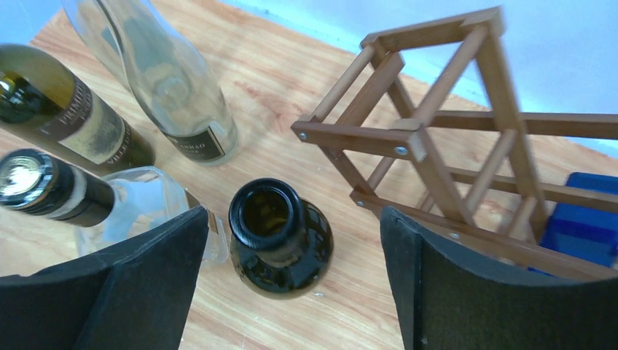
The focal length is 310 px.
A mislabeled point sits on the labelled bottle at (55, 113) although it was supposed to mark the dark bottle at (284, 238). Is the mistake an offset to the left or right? left
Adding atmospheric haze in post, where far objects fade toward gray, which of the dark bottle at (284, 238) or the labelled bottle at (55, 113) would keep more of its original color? the dark bottle
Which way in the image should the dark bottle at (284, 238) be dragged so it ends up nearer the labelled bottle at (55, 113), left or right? left
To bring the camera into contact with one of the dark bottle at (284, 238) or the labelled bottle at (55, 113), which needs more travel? the labelled bottle
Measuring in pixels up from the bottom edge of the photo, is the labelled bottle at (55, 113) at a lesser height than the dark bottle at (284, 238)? no
